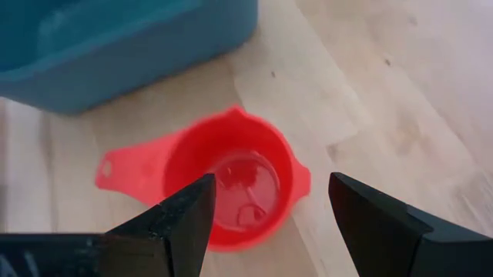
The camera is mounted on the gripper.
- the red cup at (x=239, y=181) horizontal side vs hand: Left.
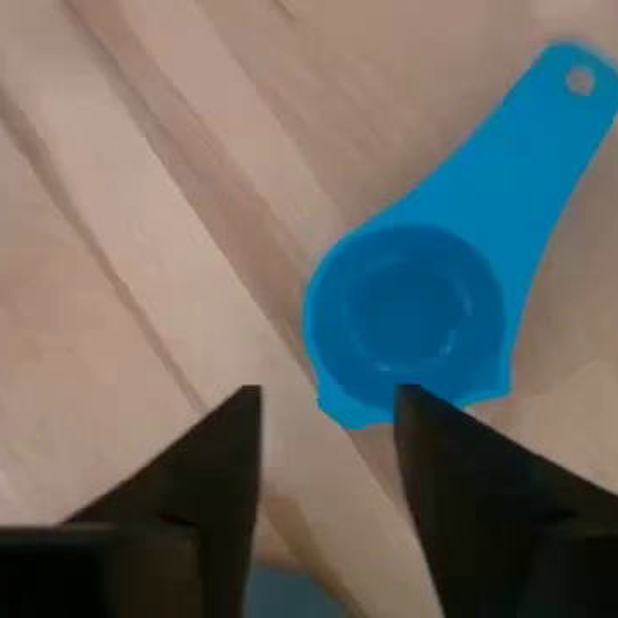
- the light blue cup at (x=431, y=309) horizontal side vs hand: Right.
